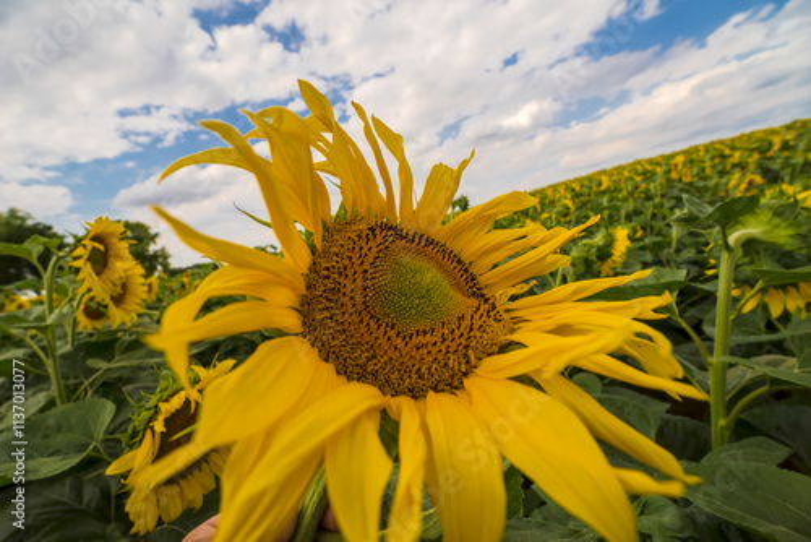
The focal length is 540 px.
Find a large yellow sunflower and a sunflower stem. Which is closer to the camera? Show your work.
Large yellow sunflower: pixel (161, 443), depth ≈ 62.2 cm
Sunflower stem: pixel (722, 348), depth ≈ 87.1 cm
Compare the depths: 62.2 < 87.1
Closer: large yellow sunflower
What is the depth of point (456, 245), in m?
0.619
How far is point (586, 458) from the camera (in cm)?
37.7
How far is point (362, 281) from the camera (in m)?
0.519
